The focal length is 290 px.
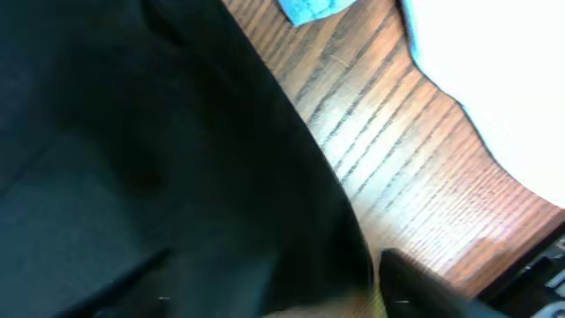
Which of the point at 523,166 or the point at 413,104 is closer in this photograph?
the point at 413,104

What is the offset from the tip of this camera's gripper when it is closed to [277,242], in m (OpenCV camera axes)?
(-0.001, 0.006, 0.042)

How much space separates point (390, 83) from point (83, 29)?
11.3cm

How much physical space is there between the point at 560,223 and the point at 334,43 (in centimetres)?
19.4

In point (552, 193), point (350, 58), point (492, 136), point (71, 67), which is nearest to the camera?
point (71, 67)

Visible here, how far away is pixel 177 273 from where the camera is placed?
0.285ft

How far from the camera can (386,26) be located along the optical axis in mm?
110

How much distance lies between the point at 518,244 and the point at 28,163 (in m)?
0.262

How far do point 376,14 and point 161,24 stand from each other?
0.252ft

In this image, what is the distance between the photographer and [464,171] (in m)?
0.148

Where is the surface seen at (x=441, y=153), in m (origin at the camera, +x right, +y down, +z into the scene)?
(0.080, -0.002, 0.140)

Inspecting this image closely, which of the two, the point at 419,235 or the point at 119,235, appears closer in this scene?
the point at 119,235

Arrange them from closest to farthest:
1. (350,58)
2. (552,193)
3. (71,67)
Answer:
1. (71,67)
2. (350,58)
3. (552,193)

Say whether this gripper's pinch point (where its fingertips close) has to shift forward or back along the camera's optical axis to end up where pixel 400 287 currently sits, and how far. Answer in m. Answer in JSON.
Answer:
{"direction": "back", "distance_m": 0.019}

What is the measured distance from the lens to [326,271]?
0.153 meters

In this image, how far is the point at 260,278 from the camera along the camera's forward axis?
0.469 ft

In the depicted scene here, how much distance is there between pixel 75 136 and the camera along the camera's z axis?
3.93 inches

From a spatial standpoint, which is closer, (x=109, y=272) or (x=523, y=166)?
(x=109, y=272)

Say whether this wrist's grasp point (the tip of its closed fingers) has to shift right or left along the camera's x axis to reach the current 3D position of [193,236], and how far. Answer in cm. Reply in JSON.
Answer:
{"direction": "left", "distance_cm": 3.8}

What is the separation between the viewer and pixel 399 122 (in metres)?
0.128

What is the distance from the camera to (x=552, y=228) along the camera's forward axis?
18.2 cm

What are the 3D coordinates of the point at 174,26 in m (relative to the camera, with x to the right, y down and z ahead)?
(-0.034, -0.043, 0.093)

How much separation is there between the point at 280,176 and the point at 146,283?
0.067 metres

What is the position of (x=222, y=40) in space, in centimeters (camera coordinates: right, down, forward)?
(-2.0, -4.0, 9.7)

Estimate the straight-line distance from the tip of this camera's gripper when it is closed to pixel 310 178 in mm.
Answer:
43

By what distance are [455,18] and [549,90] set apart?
6.5cm

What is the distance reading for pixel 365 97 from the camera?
12.1 centimetres
